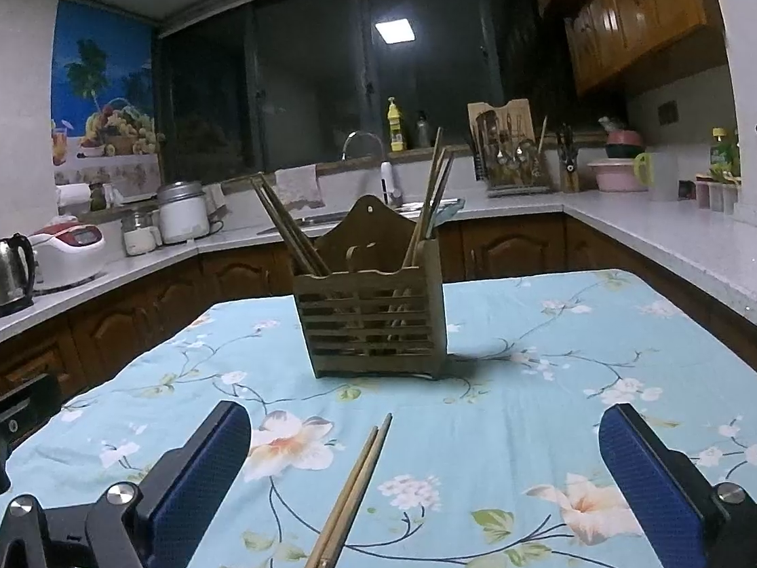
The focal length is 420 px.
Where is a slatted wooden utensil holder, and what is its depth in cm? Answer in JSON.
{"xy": [366, 322], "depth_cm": 41.7}
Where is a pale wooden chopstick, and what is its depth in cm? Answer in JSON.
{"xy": [340, 539], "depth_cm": 21.9}
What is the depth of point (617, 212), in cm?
100.5
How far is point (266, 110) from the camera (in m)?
2.093
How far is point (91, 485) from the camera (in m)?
0.247
